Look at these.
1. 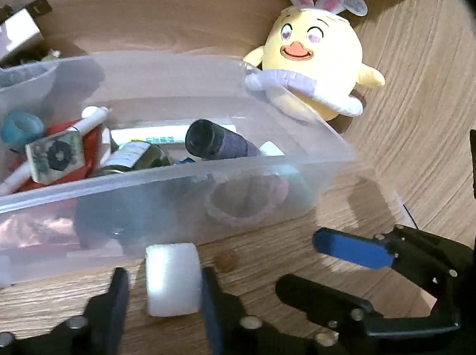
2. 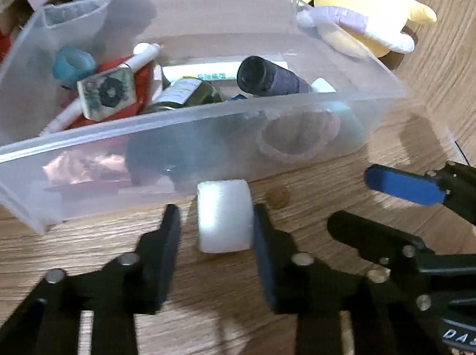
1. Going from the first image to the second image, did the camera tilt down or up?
down
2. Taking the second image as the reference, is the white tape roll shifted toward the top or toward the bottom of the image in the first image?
toward the bottom
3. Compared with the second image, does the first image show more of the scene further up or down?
up
